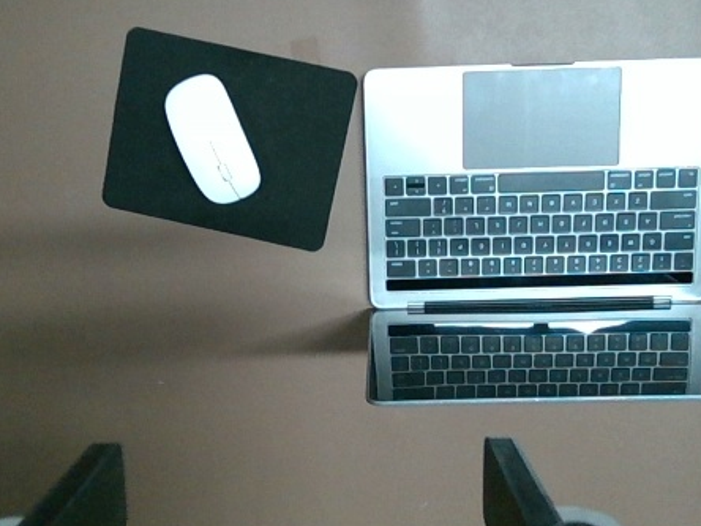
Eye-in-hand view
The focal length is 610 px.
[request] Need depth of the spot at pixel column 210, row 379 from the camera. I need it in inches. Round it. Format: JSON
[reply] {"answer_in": 23}
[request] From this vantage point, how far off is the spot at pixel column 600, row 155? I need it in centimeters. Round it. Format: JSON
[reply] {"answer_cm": 52}
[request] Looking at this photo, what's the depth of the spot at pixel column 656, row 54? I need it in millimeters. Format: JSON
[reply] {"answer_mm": 507}
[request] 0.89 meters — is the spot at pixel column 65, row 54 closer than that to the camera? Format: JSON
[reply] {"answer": true}
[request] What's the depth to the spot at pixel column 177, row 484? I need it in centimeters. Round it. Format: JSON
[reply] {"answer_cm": 61}
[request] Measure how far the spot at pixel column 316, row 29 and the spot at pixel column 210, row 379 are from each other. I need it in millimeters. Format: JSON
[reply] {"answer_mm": 335}
